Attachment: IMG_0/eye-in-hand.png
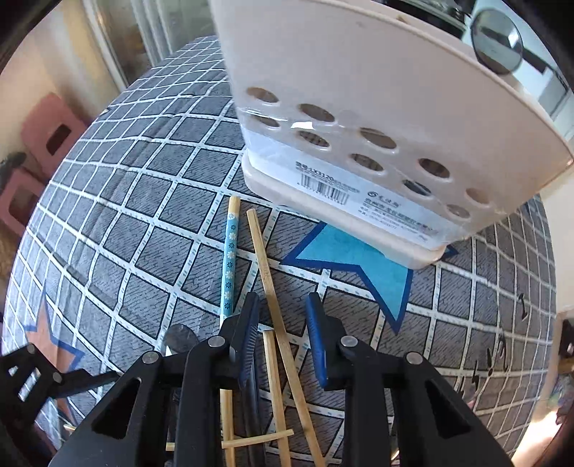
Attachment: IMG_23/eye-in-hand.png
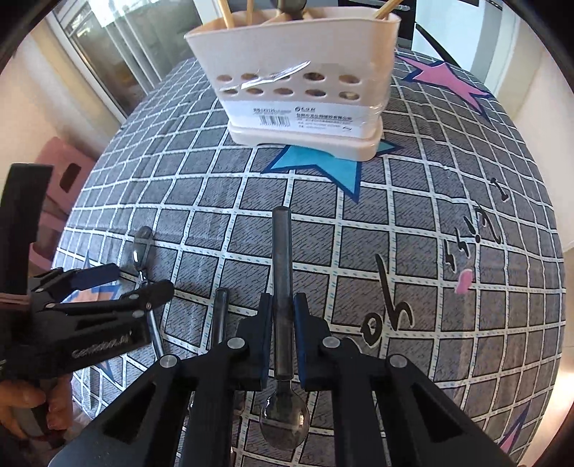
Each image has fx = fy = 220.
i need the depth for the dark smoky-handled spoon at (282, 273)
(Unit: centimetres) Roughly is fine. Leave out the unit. 13
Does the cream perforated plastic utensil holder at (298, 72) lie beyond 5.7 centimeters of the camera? Yes.
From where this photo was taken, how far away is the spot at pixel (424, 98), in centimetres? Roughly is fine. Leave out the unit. 21
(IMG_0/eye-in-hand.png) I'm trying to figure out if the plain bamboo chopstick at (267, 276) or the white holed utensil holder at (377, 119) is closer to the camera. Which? white holed utensil holder
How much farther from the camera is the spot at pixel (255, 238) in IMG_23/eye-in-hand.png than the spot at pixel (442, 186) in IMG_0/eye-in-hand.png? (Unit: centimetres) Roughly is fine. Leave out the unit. 10
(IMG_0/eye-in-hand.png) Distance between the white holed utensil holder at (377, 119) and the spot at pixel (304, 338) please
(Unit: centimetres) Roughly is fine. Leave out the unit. 11
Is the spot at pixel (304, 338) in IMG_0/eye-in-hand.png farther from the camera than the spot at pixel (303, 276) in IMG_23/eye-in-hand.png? No.
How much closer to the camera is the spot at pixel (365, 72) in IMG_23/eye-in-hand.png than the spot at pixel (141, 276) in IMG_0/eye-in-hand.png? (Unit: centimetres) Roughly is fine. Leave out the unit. 3
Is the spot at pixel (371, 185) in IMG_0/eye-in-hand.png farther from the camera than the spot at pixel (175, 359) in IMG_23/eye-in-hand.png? Yes.
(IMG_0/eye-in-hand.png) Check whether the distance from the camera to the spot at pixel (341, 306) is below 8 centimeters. No.
